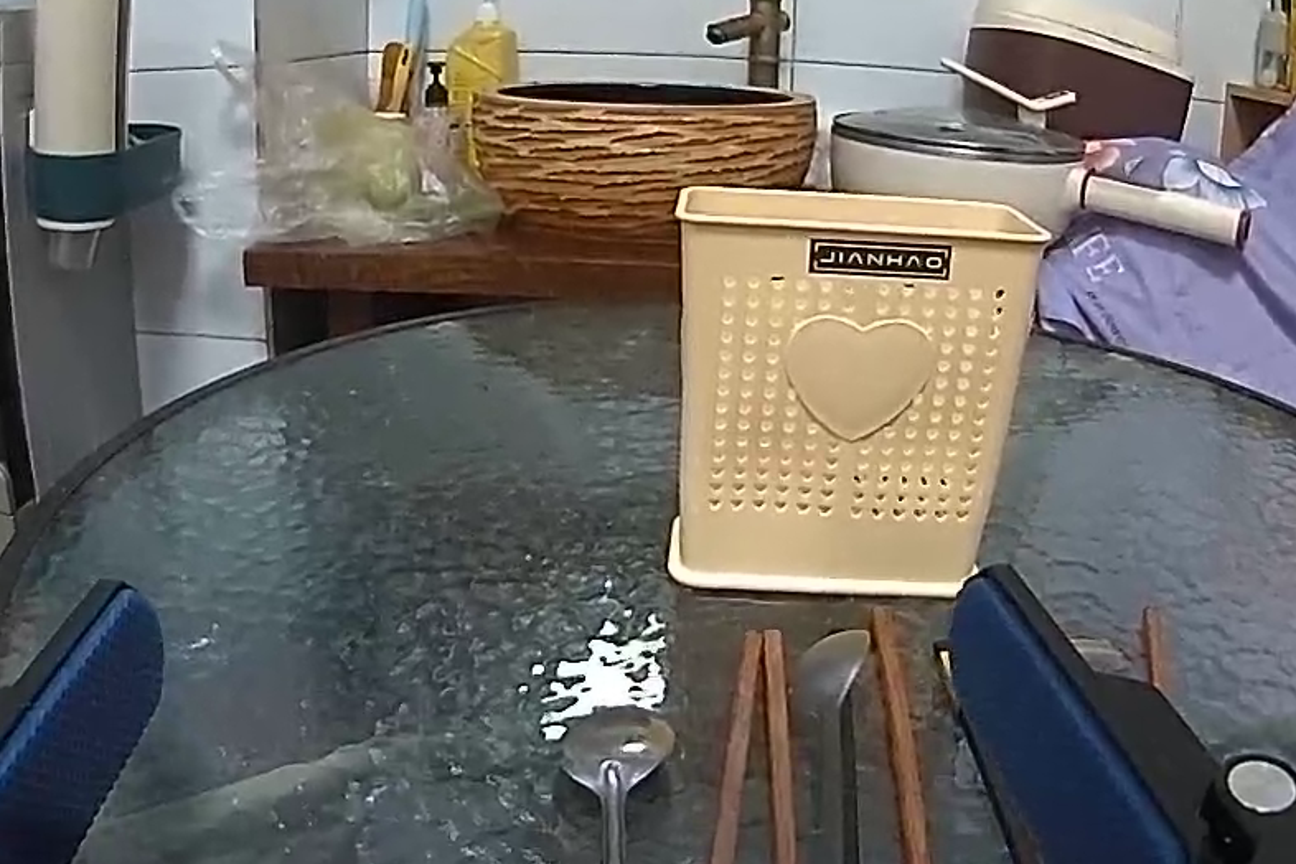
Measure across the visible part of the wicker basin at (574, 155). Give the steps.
Physical span ≈ 35.4 cm
Edges: (475, 155), (809, 160)
Span in pixels = √((809 - 475)² + (160 - 155)²) = 334 px
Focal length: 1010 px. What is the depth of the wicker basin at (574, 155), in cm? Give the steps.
Distance = focal length × physical span / span in pixels = 1010 × 35.4 / 334 = 107.0 cm
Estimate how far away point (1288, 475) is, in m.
0.484
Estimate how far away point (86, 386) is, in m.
0.989
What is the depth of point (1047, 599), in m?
0.388
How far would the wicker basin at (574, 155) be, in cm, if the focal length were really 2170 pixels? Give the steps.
Distance = focal length × physical span / span in pixels = 2170 × 35.4 / 334 = 230.0 cm
